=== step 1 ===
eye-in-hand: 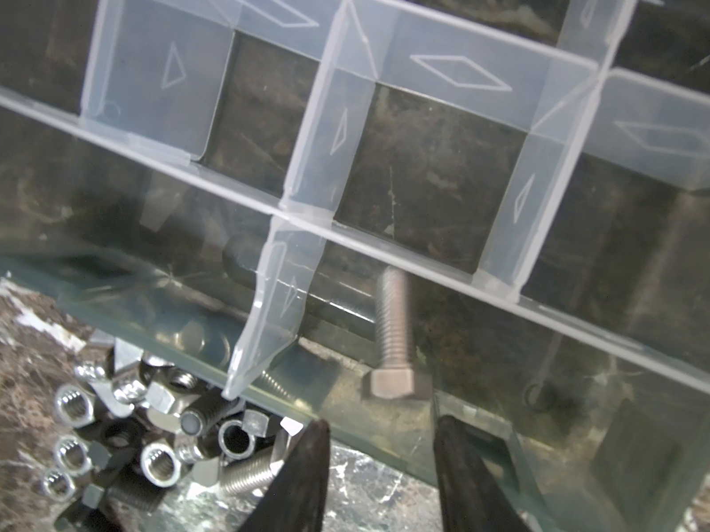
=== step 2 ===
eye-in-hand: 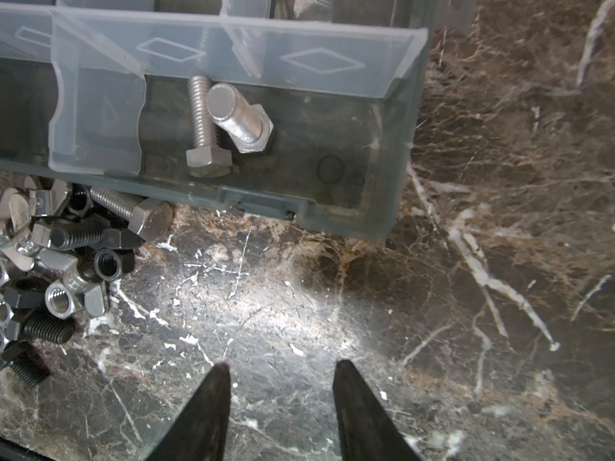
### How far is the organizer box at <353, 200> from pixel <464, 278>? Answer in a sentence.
The Euclidean distance from the organizer box at <353, 200> to pixel <464, 278> measures 73 mm.

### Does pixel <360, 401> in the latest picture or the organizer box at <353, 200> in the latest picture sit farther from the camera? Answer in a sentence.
Ranking pixel <360, 401> in the latest picture and the organizer box at <353, 200> in the latest picture by depth, the farther comes out as the organizer box at <353, 200> in the latest picture.

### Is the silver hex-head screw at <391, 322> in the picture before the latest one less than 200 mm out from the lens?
Yep.

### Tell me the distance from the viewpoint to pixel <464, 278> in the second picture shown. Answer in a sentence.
Measured from the camera, pixel <464, 278> in the second picture shown is 154 mm away.

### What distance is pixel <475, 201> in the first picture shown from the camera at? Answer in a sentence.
Judging by eye, pixel <475, 201> in the first picture shown is 134 mm from the camera.

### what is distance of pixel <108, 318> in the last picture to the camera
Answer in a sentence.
From where the picture was taken, pixel <108, 318> in the last picture is about 175 mm away.

